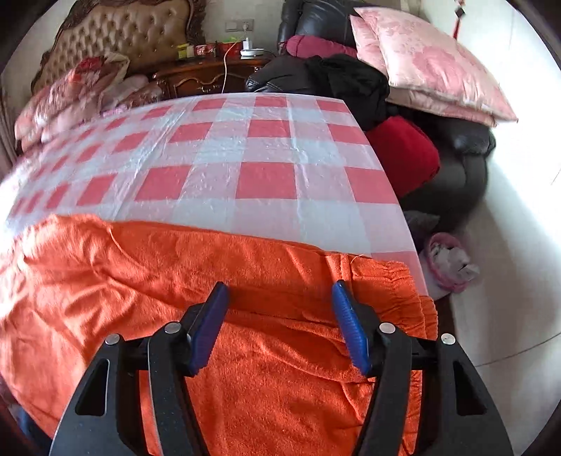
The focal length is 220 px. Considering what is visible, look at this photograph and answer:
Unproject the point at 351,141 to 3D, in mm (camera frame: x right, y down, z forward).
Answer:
(93, -126, 268)

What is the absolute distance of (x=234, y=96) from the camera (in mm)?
352

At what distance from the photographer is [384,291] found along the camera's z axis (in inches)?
4.38

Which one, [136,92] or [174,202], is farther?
[136,92]

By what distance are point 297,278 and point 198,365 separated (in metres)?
0.075

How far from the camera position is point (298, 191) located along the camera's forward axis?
0.663 ft

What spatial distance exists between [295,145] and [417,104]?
57.3 centimetres

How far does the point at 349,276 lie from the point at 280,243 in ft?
0.153

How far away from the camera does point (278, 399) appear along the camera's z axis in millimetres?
94

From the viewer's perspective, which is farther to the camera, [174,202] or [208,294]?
[174,202]

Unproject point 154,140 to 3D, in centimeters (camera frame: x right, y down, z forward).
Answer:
(-18.8, -13.6, 25.7)

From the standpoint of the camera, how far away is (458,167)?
513 millimetres

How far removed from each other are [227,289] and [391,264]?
0.098 meters

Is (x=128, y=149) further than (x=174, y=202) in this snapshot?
Yes

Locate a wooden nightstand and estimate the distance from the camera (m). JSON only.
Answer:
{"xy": [207, 77], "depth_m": 0.764}

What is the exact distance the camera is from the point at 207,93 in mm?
826

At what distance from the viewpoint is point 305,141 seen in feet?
0.840

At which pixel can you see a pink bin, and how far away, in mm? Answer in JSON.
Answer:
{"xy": [448, 259], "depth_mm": 583}

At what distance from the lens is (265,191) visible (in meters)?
0.200

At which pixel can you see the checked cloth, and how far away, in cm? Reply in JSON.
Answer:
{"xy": [266, 158], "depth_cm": 23.2}
